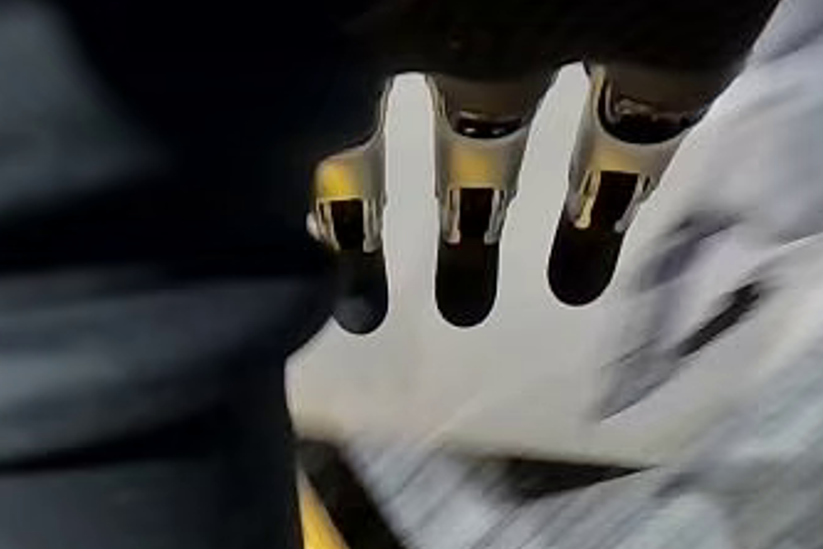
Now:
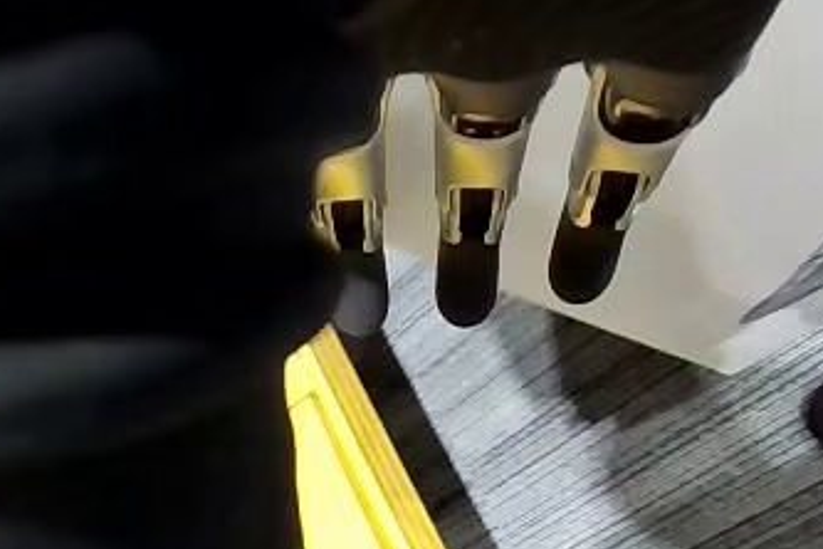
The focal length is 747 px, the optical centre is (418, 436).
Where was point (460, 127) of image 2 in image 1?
on the gripper
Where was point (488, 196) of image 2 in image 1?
on the gripper
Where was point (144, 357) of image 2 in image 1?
on the gripper
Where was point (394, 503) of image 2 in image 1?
out of view
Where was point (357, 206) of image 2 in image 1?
on the gripper
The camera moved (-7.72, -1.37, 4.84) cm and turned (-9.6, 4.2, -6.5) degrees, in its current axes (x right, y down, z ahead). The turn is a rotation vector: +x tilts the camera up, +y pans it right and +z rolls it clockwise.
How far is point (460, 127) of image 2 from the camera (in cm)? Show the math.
Match in image 1: it moves with the camera, so can't triangulate
Depth ≈ 12.4 cm
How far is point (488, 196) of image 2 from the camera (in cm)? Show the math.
Match in image 1: it moves with the camera, so can't triangulate
Depth ≈ 14.2 cm
